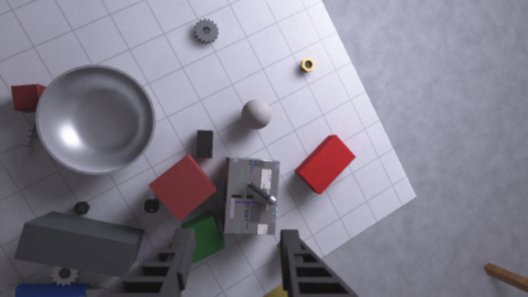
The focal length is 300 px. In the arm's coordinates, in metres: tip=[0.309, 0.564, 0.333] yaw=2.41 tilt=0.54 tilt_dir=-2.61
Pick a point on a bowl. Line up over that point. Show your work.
Bowl: pixel (95, 120)
Going straight down, the gripper lands at: (215, 176)
Gap right in the image ≈ -0.160 m
Gap up in the image ≈ 0.078 m
Image right, in the arm's axes = (cos(yaw), sin(yaw)) = (cos(2.41), sin(2.41)) = (-0.744, 0.668)
Image up, in the arm's axes = (-sin(yaw), cos(yaw)) = (-0.668, -0.744)
Move = gap right × image right + gap up × image up = -0.160 × (-0.744, 0.668) + 0.078 × (-0.668, -0.744) = (0.067, -0.165) m
Goal = tip + move = (0.309, 0.564) + (0.067, -0.165) = (0.376, 0.399) m
Distance to move = √(0.067² + (-0.165)²) = 0.178 m
Lined up to begin with (within 0.02 m)? 0.178 ≥ 0.02, so no
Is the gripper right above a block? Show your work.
Block: pixel (183, 186)
Going straight down, the gripper lands at: (215, 176)
Gap right in the image ≈ -0.041 m
Gap up in the image ≈ -0.006 m
Image right, in the arm's axes = (cos(yaw), sin(yaw)) = (cos(2.41), sin(2.41)) = (-0.744, 0.668)
Image up, in the arm's axes = (-sin(yaw), cos(yaw)) = (-0.668, -0.744)
Move = gap right × image right + gap up × image up = -0.041 × (-0.744, 0.668) + (-0.006) × (-0.668, -0.744) = (0.035, -0.023) m
Goal = tip + move = (0.309, 0.564) + (0.035, -0.023) = (0.344, 0.541) m
Distance to move = √(0.035² + (-0.023)²) = 0.042 m
Lined up (within 0.02 m)? 0.042 ≥ 0.02, so no
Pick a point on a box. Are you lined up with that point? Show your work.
Box: pixel (247, 200)
Going straight down, the gripper lands at: (215, 176)
Gap right in the image ≈ 0.038 m
Gap up in the image ≈ -0.026 m
Image right, in the arm's axes = (cos(yaw), sin(yaw)) = (cos(2.41), sin(2.41)) = (-0.744, 0.668)
Image up, in the arm's axes = (-sin(yaw), cos(yaw)) = (-0.668, -0.744)
Move = gap right × image right + gap up × image up = 0.038 × (-0.744, 0.668) + (-0.026) × (-0.668, -0.744) = (-0.011, 0.045) m
Goal = tip + move = (0.309, 0.564) + (-0.011, 0.045) = (0.298, 0.609) m
Distance to move = √((-0.011)² + 0.045²) = 0.046 m
Lined up (within 0.02 m)? 0.046 ≥ 0.02, so no
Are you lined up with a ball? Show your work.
Ball: pixel (256, 114)
Going straight down, the gripper lands at: (215, 176)
Gap right in the image ≈ 0.051 m
Gap up in the image ≈ 0.088 m
Image right, in the arm's axes = (cos(yaw), sin(yaw)) = (cos(2.41), sin(2.41)) = (-0.744, 0.668)
Image up, in the arm's axes = (-sin(yaw), cos(yaw)) = (-0.668, -0.744)
Move = gap right × image right + gap up × image up = 0.051 × (-0.744, 0.668) + 0.088 × (-0.668, -0.744) = (-0.097, -0.031) m
Goal = tip + move = (0.309, 0.564) + (-0.097, -0.031) = (0.212, 0.533) m
Distance to move = √((-0.097)² + (-0.031)²) = 0.102 m
Lined up (within 0.02 m)? 0.102 ≥ 0.02, so no
